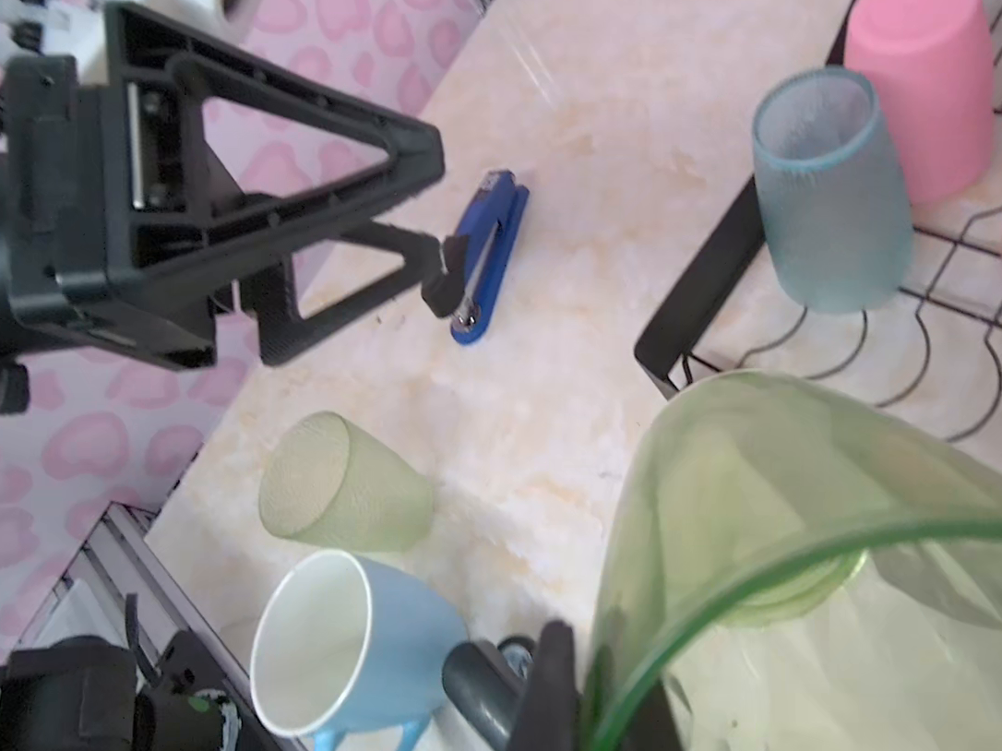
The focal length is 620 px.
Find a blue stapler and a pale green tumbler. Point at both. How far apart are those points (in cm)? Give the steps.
Blue stapler: at (497, 203), depth ≈ 54.5 cm
Pale green tumbler: at (344, 495), depth ≈ 37.9 cm
Offset in the image plane ≈ 20.5 cm
Depth offset = 54.5 − 37.9 = 16.6 cm
Total distance = √(offset in the image plane² + depth offset²) = √(20.5² + 16.6²) = 26.4 cm
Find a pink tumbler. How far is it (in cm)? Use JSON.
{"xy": [916, 34], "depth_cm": 30.0}
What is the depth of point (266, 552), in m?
0.514
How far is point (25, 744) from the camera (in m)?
0.324
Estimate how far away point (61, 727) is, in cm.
33.5
